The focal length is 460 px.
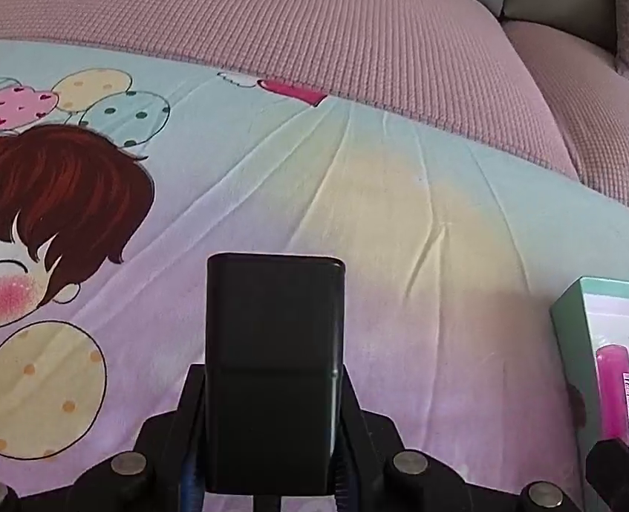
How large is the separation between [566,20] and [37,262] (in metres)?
0.934

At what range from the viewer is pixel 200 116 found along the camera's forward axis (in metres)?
0.280

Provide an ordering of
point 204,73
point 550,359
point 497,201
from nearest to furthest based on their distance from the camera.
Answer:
point 550,359 → point 497,201 → point 204,73

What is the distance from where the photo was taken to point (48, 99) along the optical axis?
26.3cm

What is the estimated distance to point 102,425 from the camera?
0.519 feet

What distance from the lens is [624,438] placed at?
0.502 ft

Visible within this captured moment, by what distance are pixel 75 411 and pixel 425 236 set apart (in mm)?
200

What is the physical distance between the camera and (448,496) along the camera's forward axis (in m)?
0.069

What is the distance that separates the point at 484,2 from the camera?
747 mm

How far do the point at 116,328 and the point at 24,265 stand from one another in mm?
60

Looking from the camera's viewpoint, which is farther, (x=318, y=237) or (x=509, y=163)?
(x=509, y=163)

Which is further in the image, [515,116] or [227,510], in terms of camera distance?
[515,116]

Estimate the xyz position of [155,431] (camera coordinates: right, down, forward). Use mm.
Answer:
(-33, 37, 88)

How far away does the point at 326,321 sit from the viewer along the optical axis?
3.68 inches

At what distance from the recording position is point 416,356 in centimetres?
20.8

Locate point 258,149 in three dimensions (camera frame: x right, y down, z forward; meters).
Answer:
(-0.033, -0.064, 0.270)

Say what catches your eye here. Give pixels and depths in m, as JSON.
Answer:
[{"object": "cartoon blanket", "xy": [87, 226], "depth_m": 0.208}, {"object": "black rectangular block", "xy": [274, 359], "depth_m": 0.089}]

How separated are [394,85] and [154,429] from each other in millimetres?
366
